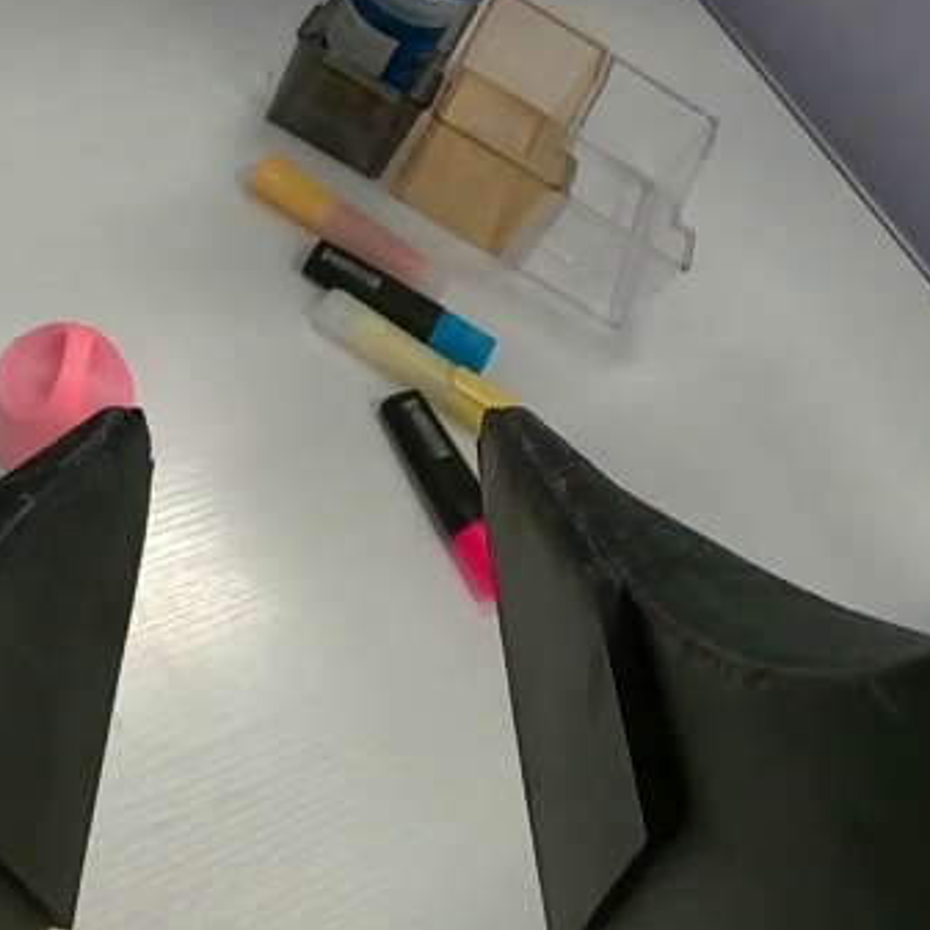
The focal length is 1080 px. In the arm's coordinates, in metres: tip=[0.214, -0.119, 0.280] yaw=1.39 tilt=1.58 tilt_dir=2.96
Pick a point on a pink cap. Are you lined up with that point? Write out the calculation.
Pink cap: at (59, 373)
Spot straight below the gripper: (13, 860)
Error right in the image ~ -0.025 m (measured parallel to the ground, though from here the point appears right of the landing spot)
Error up in the image ~ 0.099 m
Image right, in the arm's axes = (cos(yaw), sin(yaw)) = (cos(1.39), sin(1.39)) = (0.180, 0.984)
Image up, in the arm's axes = (-sin(yaw), cos(yaw)) = (-0.984, 0.180)
Move = error right * image right + error up * image up = -0.025 * (0.180, 0.984) + 0.099 * (-0.984, 0.180) = (-0.102, -0.007) m
Target = tip + move = (0.214, -0.119) + (-0.102, -0.007) = (0.112, -0.126) m
Length of the move = sqrt((-0.102)**2 + (-0.007)**2) = 0.102 m
Lined up (within 0.02 m)? 0.102 >= 0.02, so no
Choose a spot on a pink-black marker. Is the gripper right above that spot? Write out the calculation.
Pink-black marker: at (445, 484)
Spot straight below the gripper: (13, 860)
Error right in the image ~ 0.160 m
Error up in the image ~ 0.166 m
Image right, in the arm's axes = (cos(yaw), sin(yaw)) = (cos(1.39), sin(1.39)) = (0.180, 0.984)
Image up, in the arm's axes = (-sin(yaw), cos(yaw)) = (-0.984, 0.180)
Move = error right * image right + error up * image up = 0.160 * (0.180, 0.984) + 0.166 * (-0.984, 0.180) = (-0.135, 0.187) m
Target = tip + move = (0.214, -0.119) + (-0.135, 0.187) = (0.079, 0.068) m
Length of the move = sqrt((-0.135)**2 + 0.187**2) = 0.231 m
Lined up (within 0.02 m)? 0.231 >= 0.02, so no
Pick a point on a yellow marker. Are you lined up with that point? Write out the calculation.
Yellow marker: at (335, 321)
Spot straight below the gripper: (13, 860)
Error right in the image ~ 0.107 m
Error up in the image ~ 0.247 m
Image right, in the arm's axes = (cos(yaw), sin(yaw)) = (cos(1.39), sin(1.39)) = (0.180, 0.984)
Image up, in the arm's axes = (-sin(yaw), cos(yaw)) = (-0.984, 0.180)
Move = error right * image right + error up * image up = 0.107 * (0.180, 0.984) + 0.247 * (-0.984, 0.180) = (-0.224, 0.150) m
Target = tip + move = (0.214, -0.119) + (-0.224, 0.150) = (-0.010, 0.031) m
Length of the move = sqrt((-0.224)**2 + 0.150**2) = 0.270 m
Lined up (within 0.02 m)? 0.270 >= 0.02, so no
